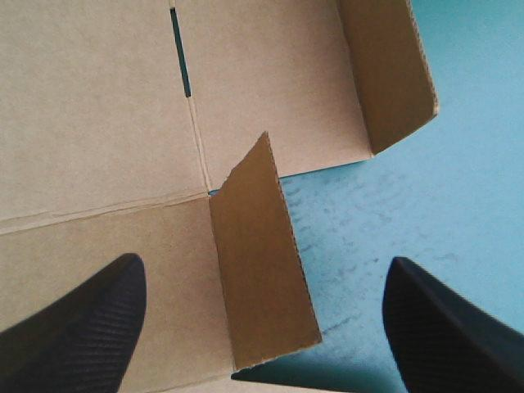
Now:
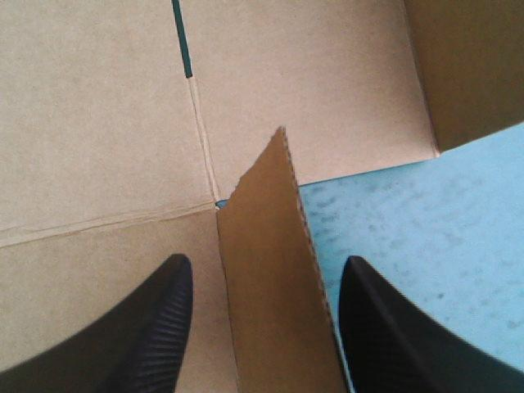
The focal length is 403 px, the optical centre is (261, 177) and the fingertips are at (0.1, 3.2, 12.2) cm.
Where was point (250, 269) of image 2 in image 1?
[238, 241]
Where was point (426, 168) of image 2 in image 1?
[365, 166]
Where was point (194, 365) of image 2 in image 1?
[193, 312]
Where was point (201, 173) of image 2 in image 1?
[197, 169]
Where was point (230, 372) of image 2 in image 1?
[222, 317]
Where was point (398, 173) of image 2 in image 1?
[345, 170]
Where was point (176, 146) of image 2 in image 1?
[178, 148]
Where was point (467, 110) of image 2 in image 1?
[389, 123]
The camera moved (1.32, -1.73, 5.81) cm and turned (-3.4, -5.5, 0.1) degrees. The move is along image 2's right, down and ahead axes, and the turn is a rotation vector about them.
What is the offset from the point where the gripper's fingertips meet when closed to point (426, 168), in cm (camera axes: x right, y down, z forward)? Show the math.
Match in image 1: (365, 166)
Lens distortion: small
Without the rotation = (365, 166) rotated by (3.4, 5.5, -0.1) degrees = (408, 141)
Shift in y = 141 - 168 = -27 px
Pixels from centre = 141 - 177 = -36 px
Depth = (focal length * move down - pixels from centre * move ahead) / shift = (403 * (-1.73) - (-36) * 5.81) / (-27) = (-697.19 - (-209.16)) / (-27) = -488.03 / (-27) = 18.1 cm
Right of the camera = (x - centre x) * depth / focal length = (426 - 261) * 18.1 / 403 = 7.4 cm
Down from the camera = (y - centre y) * depth / focal length = (168 - 177) * 18.1 / 403 = -0.4 cm
Offset = (right, down, depth) - fingertips = (7.4, -0.4, 18.1) - (0.1, 3.2, 12.2) = (7.3, -3.6, 5.9) cm
Is that point where the fingertips would close? no
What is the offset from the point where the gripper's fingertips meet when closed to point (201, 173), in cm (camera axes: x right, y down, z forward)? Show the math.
Match in image 1: (197, 169)
Lens distortion: small
Without the rotation = (197, 169) rotated by (3.4, 5.5, -0.1) degrees = (236, 145)
Shift in x = 236 - 201 = 35 px
Pixels from centre = 236 - 261 = -25 px
Depth = (focal length * move right - pixels from centre * move ahead) / shift = (403 * 1.32 - (-25) * 5.81) / 35 = (531.96 - (-145.25)) / 35 = 677.21 / 35 = 19.3 cm
Right of the camera = (x - centre x) * depth / focal length = (201 - 261) * 19.3 / 403 = -2.9 cm
Down from the camera = (y - centre y) * depth / focal length = (173 - 177) * 19.3 / 403 = -0.2 cm
Offset = (right, down, depth) - fingertips = (-2.9, -0.2, 19.3) - (0.1, 3.2, 12.2) = (-3.0, -3.4, 7.1) cm
Is that point where the fingertips would close? no
